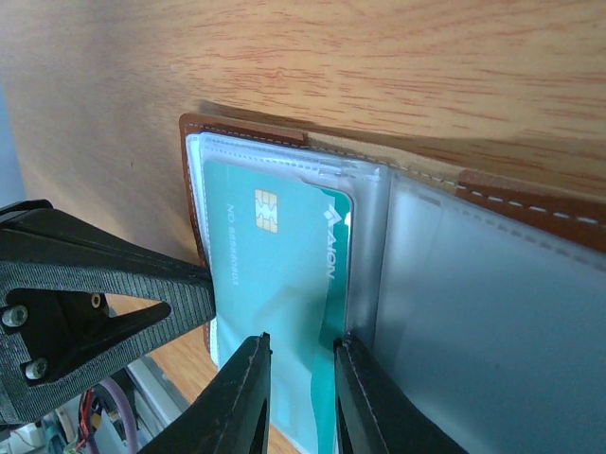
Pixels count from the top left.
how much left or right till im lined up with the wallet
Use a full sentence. Measured left/right from the fingertips, the wallet sits 0.033 m right.
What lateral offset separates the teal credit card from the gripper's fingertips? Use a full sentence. In the left-right direction, the teal credit card is displaced from the claw by 0.006 m left.
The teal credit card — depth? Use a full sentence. From the lens, the teal credit card is about 0.096 m away.
